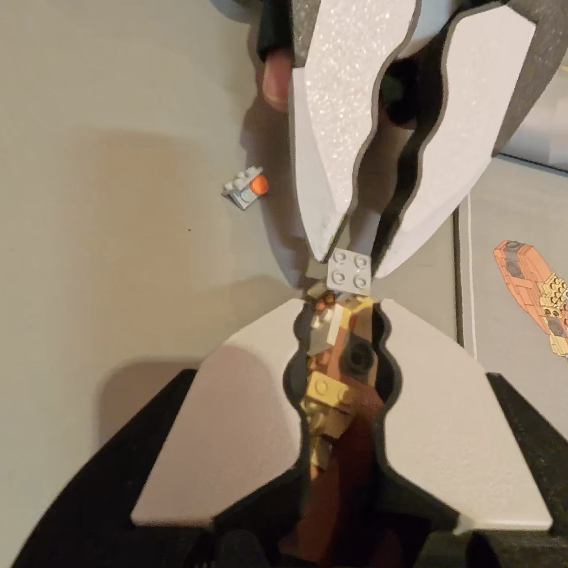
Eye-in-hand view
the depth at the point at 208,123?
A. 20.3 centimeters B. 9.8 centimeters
A.
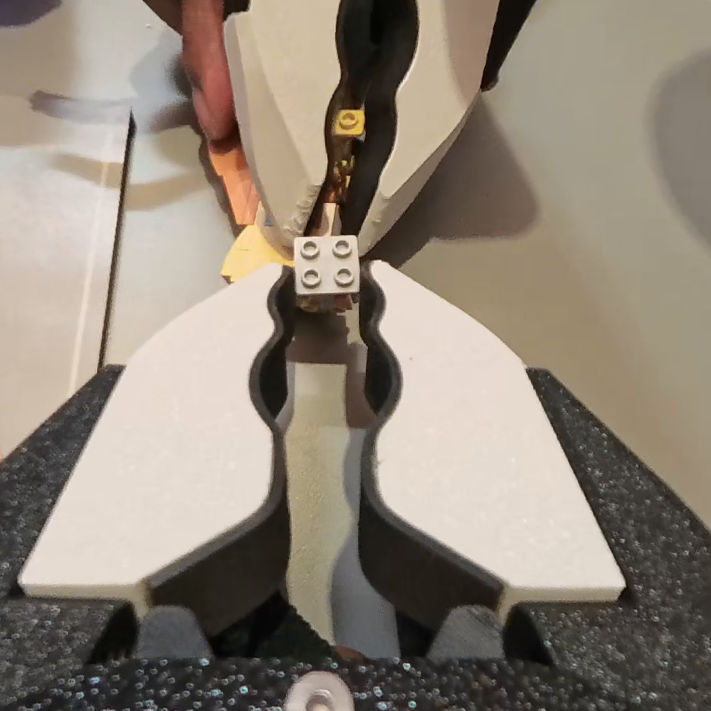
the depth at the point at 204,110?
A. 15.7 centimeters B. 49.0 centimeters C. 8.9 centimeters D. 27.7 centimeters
A.
